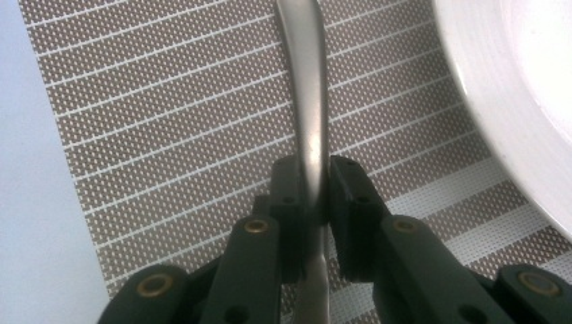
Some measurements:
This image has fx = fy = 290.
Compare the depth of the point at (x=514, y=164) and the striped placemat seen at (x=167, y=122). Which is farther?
striped placemat seen at (x=167, y=122)
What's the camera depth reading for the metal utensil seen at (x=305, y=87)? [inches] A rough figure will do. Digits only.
4
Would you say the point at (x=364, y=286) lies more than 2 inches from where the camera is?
yes
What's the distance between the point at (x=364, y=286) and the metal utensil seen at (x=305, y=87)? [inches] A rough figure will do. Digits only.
3
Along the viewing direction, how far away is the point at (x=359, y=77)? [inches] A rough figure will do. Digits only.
5
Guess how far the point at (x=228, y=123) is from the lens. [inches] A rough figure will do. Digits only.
4
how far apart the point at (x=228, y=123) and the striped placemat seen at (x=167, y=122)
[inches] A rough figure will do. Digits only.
1
